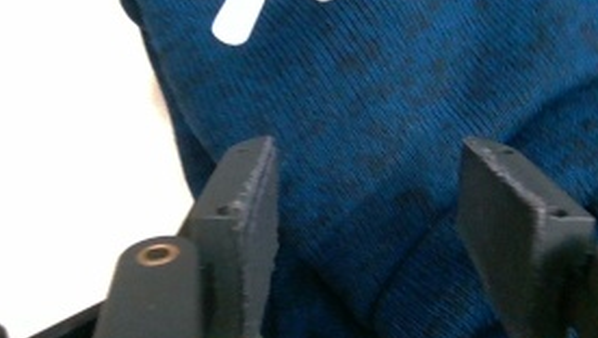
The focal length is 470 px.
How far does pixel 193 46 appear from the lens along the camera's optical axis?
143mm

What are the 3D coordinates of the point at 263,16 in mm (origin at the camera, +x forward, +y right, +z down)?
(150, -11, -49)

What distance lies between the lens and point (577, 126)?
0.146 meters

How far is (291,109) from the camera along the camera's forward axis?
0.140 meters

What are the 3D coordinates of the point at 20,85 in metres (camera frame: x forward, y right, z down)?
(0.170, -0.098, -0.030)

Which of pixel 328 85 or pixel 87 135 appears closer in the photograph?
pixel 328 85

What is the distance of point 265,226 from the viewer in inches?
3.58

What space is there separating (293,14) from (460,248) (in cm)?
8.8

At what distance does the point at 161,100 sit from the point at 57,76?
0.124 feet

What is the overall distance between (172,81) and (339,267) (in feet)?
0.248

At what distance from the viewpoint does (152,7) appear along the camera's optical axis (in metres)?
0.148

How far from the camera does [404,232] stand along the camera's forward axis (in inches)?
5.08

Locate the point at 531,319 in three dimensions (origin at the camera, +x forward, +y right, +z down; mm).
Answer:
(76, 38, 25)

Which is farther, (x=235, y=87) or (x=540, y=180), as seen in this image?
(x=235, y=87)

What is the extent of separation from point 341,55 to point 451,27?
0.141ft

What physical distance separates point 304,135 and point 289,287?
43 millimetres

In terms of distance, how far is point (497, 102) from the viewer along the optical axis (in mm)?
146

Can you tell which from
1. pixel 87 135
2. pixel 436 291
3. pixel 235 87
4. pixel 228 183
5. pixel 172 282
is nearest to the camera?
pixel 172 282

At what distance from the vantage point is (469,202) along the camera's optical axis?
98 mm

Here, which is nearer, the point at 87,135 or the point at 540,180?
the point at 540,180

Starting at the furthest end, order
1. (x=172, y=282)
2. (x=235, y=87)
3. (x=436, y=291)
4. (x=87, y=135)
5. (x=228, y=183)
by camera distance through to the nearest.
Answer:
(x=87, y=135) > (x=235, y=87) > (x=436, y=291) > (x=228, y=183) > (x=172, y=282)

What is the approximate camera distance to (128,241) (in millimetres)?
154
